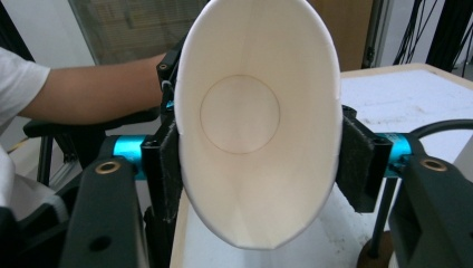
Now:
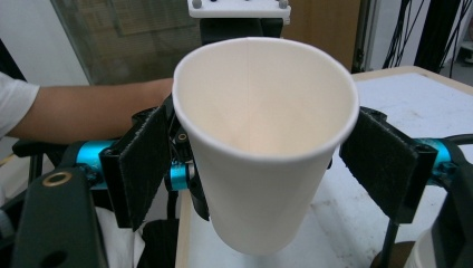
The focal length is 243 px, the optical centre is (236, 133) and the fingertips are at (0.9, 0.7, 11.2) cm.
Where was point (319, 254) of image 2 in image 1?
[313, 237]
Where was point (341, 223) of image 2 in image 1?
[337, 210]
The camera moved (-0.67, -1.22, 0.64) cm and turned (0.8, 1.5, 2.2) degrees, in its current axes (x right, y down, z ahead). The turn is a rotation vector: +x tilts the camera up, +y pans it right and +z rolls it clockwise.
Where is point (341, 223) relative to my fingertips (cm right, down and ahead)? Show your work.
Same point in image 1: (337, 210)
Lens distortion: small
Corrected for the turn = (337, 210) rotated by (-0.8, -1.5, -2.2) degrees = (333, 209)
Disparity in y = 209 - 223 = -14 px
Pixels from centre = 209 - 133 = 76 px
Depth = (focal length * move down - pixels from centre * move ahead) / disparity = (243 * (-1.22) - 76 * 0.64) / (-14) = (-296.46 - 48.64) / (-14) = -345.1 / (-14) = 24.7 cm
Right of the camera ≈ 10.8 cm
Down from the camera ≈ 9.2 cm
From the fingertips = (right, down, depth) - fingertips = (10.8, 9.2, 24.7) - (0.9, 0.7, 11.2) = (9.9, 8.5, 13.5) cm
Would the fingertips close on that exact spot? no
